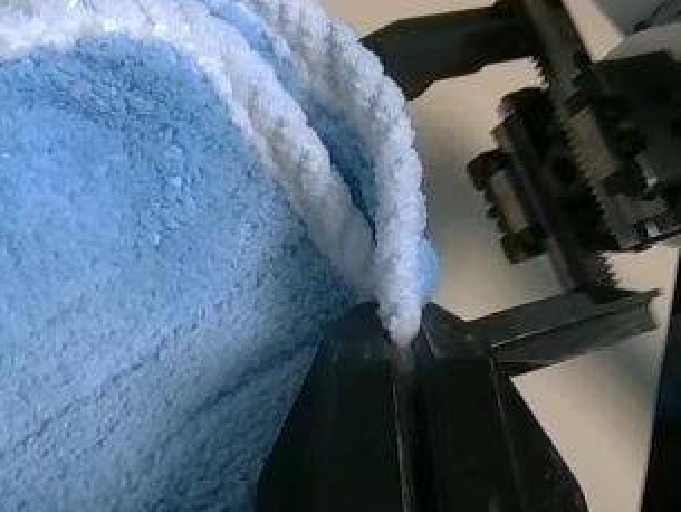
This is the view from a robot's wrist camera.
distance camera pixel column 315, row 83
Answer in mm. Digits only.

128

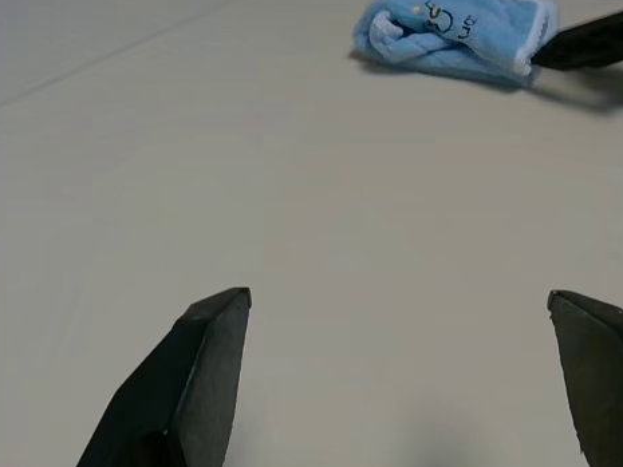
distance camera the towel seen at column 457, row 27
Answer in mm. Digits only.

417

